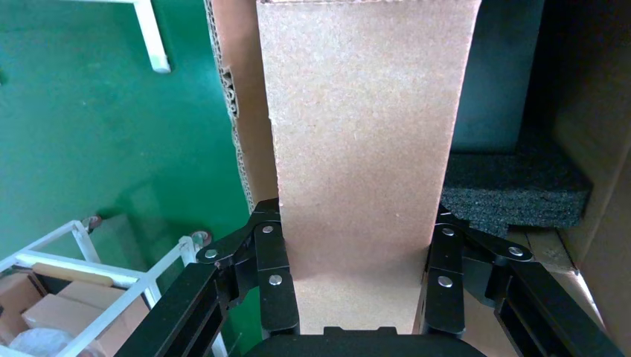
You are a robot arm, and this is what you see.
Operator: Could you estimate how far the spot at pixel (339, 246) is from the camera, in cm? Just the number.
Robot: 12.3
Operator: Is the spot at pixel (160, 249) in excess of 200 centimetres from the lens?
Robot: no
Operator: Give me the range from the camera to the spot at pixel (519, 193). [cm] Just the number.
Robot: 31.4
